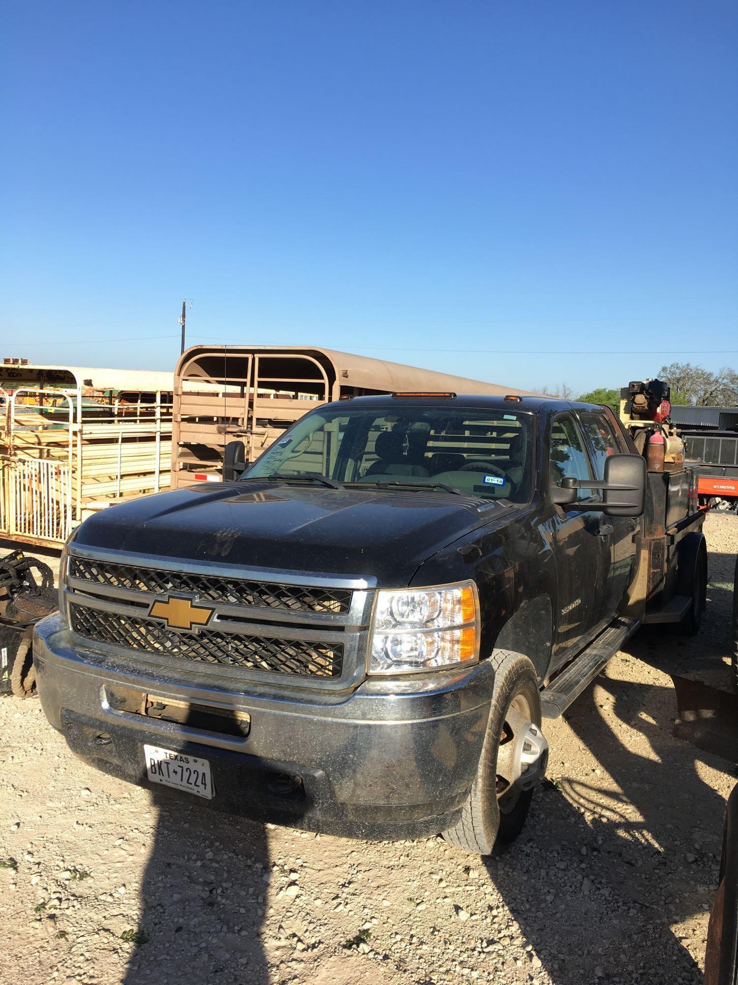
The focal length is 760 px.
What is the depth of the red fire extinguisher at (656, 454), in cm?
633.6
